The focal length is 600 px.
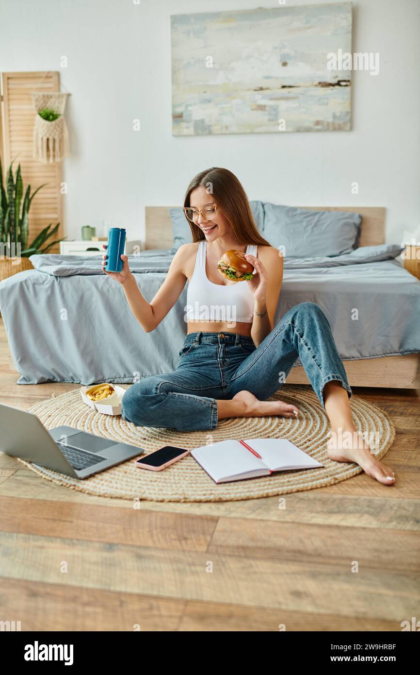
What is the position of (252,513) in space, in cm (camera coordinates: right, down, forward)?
(11, 45, 154)

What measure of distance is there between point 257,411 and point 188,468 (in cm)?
45

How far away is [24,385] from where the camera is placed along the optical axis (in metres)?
2.80

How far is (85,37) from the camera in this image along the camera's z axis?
483 centimetres

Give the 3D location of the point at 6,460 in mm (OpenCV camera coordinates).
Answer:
(-647, 391, 1907)

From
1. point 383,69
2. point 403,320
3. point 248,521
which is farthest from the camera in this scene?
point 383,69

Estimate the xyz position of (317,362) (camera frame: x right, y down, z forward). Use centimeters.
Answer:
(34, 8, 189)

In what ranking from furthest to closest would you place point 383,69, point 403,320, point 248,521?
point 383,69, point 403,320, point 248,521

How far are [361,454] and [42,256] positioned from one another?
6.52ft

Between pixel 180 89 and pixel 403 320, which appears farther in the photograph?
pixel 180 89

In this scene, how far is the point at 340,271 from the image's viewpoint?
2.99m

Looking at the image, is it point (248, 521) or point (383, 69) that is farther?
point (383, 69)

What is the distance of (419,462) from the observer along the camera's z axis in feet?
6.09

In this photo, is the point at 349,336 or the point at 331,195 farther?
the point at 331,195

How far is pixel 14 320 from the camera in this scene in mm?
2771

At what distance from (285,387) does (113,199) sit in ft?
9.64

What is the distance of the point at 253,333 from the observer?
7.13 feet

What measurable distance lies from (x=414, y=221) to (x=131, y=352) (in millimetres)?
2783

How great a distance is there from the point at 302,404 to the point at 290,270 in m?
0.89

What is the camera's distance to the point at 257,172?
470 cm

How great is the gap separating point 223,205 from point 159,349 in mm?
792

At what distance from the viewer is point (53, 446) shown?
5.34 ft

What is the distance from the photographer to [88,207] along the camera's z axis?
5086 millimetres
